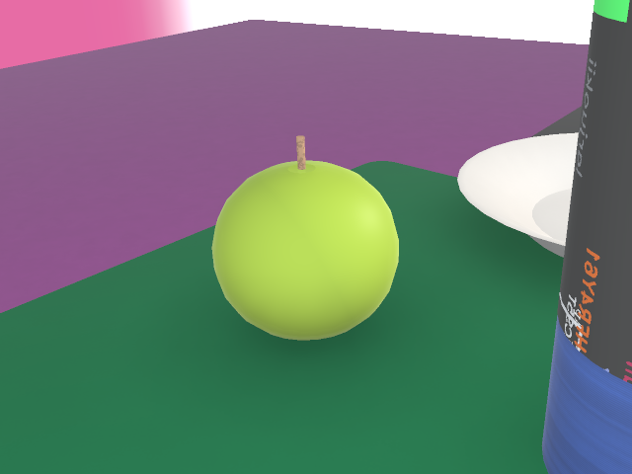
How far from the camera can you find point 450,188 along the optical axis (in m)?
0.355

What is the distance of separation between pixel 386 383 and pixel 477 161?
15.1cm

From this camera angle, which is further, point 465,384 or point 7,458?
point 465,384

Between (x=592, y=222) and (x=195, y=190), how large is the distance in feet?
7.615

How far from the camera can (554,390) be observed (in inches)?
6.67

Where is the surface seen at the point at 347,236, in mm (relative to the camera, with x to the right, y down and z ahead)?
(9, 0, 206)

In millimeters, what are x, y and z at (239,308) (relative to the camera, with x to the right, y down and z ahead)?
(-24, 22, 221)

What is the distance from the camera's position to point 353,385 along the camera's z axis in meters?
0.212

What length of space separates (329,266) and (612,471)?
0.089 metres

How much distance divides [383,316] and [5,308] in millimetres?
1672

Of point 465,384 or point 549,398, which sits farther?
point 465,384

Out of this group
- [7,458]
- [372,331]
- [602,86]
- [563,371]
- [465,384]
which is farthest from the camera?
[372,331]

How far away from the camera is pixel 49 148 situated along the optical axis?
2.913 m

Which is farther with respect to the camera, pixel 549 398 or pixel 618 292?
pixel 549 398

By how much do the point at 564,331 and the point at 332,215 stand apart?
2.92 inches

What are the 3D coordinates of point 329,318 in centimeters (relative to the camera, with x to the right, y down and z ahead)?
(0.4, 2.4, 21.2)

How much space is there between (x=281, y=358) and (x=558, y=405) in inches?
3.52

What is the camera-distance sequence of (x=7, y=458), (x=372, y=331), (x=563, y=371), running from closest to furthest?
(x=563, y=371)
(x=7, y=458)
(x=372, y=331)

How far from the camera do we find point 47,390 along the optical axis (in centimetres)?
21.5

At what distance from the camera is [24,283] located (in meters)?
1.836

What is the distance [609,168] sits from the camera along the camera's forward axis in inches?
5.31

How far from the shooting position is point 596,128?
0.137m

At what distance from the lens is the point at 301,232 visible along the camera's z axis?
0.669ft
